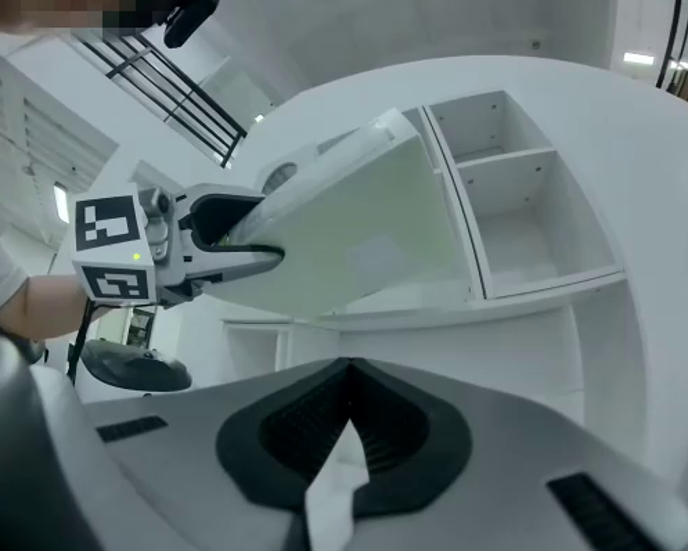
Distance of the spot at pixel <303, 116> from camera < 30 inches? no
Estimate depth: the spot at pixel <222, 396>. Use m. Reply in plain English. The distance from the camera to the spot at pixel <222, 396> is 0.069 meters.
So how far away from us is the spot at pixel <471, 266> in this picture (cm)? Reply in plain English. In camera coordinates, the spot at pixel <471, 266> has a depth of 34.3 centimeters.
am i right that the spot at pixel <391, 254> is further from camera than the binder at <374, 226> yes
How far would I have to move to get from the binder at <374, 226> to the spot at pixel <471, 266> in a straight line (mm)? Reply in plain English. The actual distance between the binder at <374, 226> and the spot at pixel <471, 266> is close to 250 millimeters.
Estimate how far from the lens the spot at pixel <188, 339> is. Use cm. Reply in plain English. The spot at pixel <188, 339> appears at a camera distance of 123.0 centimeters.
